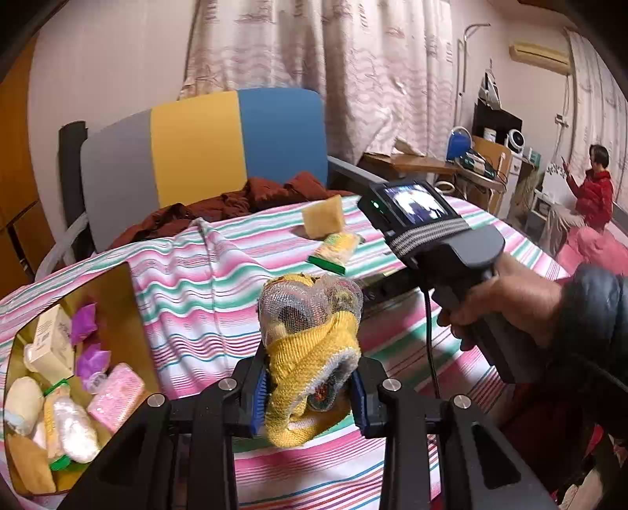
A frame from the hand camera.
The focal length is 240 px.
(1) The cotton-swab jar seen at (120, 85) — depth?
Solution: not in view
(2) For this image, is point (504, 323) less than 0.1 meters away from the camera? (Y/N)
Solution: N
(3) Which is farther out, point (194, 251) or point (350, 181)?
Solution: point (350, 181)
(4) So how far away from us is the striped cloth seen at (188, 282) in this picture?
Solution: ~0.309 meters
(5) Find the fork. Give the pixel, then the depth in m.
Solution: no fork in view
